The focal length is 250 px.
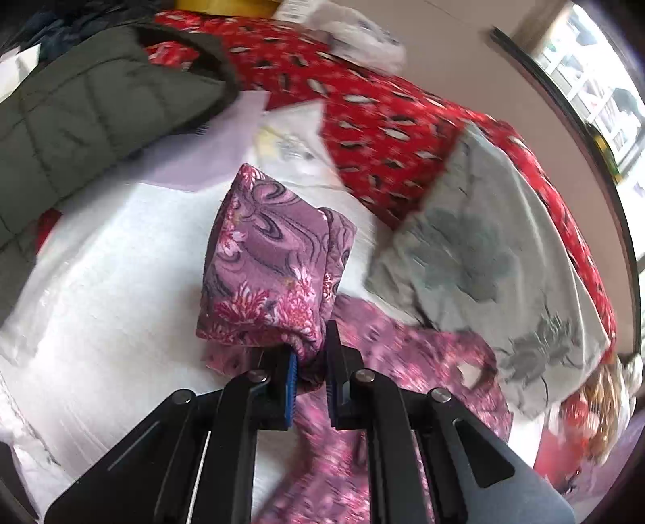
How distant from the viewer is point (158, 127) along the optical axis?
7.86 inches

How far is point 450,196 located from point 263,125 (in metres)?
0.329

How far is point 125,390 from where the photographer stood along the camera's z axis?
145 millimetres

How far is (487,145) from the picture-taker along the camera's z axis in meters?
0.251

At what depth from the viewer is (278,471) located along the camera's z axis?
0.538 feet

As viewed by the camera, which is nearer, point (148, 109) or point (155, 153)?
point (148, 109)

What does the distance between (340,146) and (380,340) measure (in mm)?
316

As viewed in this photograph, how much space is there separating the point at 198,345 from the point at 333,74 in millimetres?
463

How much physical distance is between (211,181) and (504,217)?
386 mm

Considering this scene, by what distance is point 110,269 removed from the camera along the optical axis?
18.7cm

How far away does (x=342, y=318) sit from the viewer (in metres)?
0.271

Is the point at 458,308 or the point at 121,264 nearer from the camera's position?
the point at 121,264

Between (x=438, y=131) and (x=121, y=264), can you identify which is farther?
(x=438, y=131)

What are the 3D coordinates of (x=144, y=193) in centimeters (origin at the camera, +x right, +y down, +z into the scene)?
(-21.4, -8.8, 24.5)

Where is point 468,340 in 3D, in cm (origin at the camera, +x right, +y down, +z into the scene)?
(20.8, 10.5, 28.5)

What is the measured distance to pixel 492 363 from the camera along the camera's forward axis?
280 mm

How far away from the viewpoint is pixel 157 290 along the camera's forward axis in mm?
204

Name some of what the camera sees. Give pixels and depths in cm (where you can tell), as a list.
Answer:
- white sheet (113, 274): 18.7 cm
- dark olive quilted jacket (81, 113)
- purple-pink garment (274, 262)
- red fabric (375, 121): 35.6 cm
